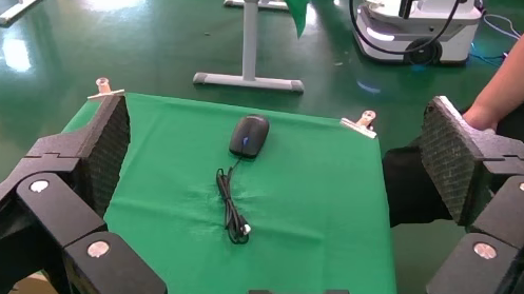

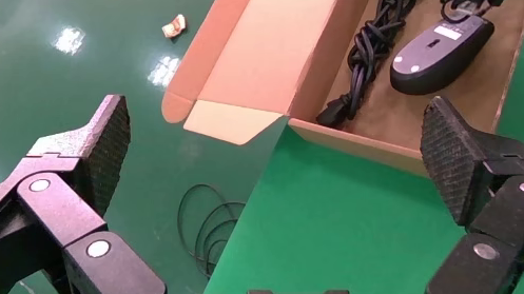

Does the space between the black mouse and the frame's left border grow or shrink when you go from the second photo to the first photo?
shrink
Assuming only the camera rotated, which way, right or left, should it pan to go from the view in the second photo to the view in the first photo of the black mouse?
right
